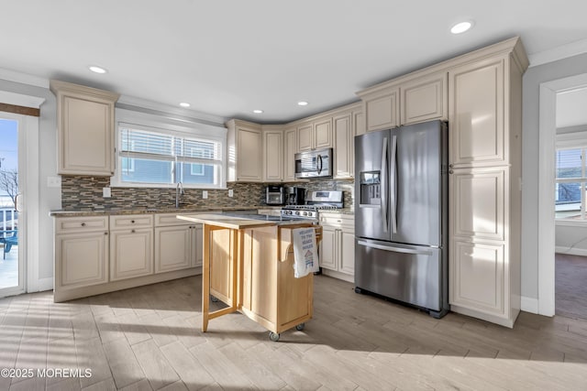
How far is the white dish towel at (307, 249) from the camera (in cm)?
211.1
